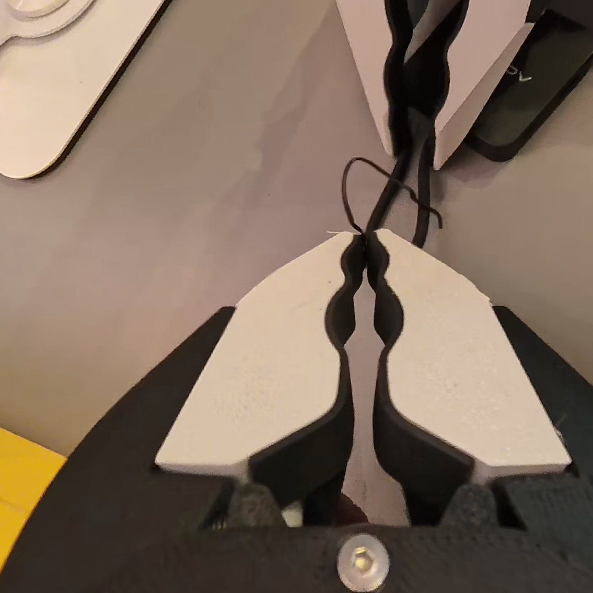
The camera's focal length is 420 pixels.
From where this photo was taken, how far away is point (546, 22), in centimeters?
Answer:
15.2 centimeters.
From the camera, how far is point (116, 447), in centimeters?
Answer:
7.3 centimeters.
Compute the depth of point (318, 378) in camera coordinates. In centimeters, please.
Answer:
7.8 centimeters.
is point (410, 444) behind point (411, 498) depth-wise
Answer yes or no.
Answer:
No.
How far into the scene is point (349, 487), counting from the camera, in centimeters?
Answer:
16.9 centimeters.
